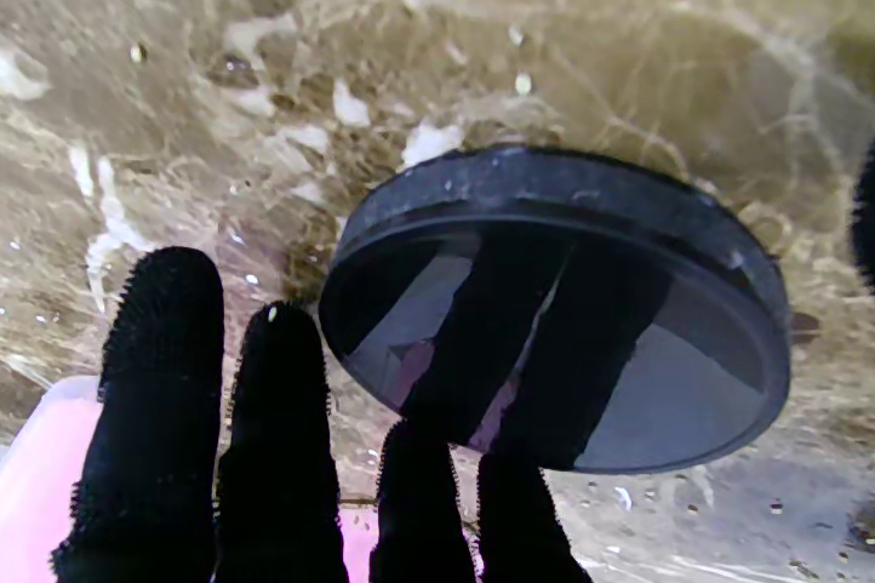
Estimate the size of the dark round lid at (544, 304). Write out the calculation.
Real size ≈ 7.6 cm
Opposite edges: (336, 256), (788, 362)
Apparent size = √((788 - 336)² + (362 - 256)²) = 464 px
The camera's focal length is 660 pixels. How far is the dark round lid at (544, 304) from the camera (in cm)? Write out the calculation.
Distance = focal length · real size / apparent size = 660 · 7.6 / 464 = 10.8 cm
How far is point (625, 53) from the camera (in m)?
0.09
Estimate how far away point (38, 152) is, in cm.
13.7
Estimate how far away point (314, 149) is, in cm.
11.5
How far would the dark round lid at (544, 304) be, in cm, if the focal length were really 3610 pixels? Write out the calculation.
Distance = focal length · real size / apparent size = 3610 · 7.6 / 464 = 59.1 cm
